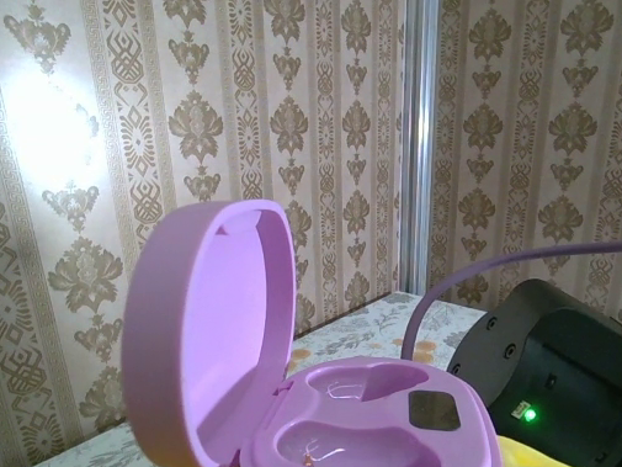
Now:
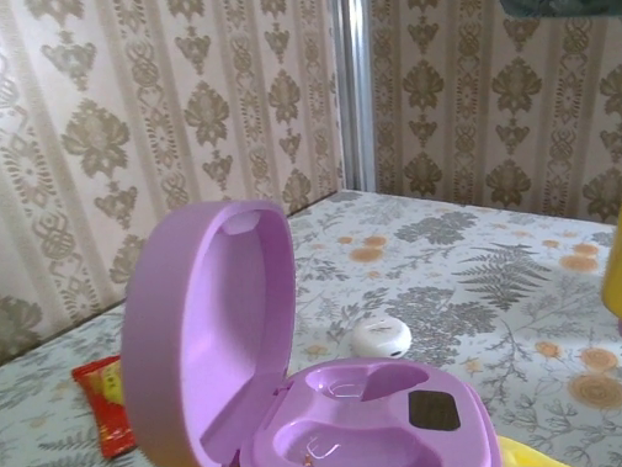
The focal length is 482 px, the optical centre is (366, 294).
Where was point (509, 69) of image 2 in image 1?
[554, 204]
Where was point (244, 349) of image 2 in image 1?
moved
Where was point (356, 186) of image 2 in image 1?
[408, 289]
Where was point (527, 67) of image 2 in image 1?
[571, 203]
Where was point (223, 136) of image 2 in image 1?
[304, 244]
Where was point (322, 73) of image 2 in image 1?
[389, 192]
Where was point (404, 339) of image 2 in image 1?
hidden
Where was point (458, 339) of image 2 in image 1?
hidden
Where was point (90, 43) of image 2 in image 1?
[217, 174]
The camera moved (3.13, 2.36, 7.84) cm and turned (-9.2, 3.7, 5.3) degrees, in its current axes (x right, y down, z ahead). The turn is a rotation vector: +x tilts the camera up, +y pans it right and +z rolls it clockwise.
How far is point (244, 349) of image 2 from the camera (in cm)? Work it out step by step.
Same point in image 1: it moved, so can't triangulate
Depth ≈ 9.9 cm
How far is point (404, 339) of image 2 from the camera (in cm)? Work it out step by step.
Same point in image 1: hidden, so can't triangulate
Depth ≈ 39.0 cm
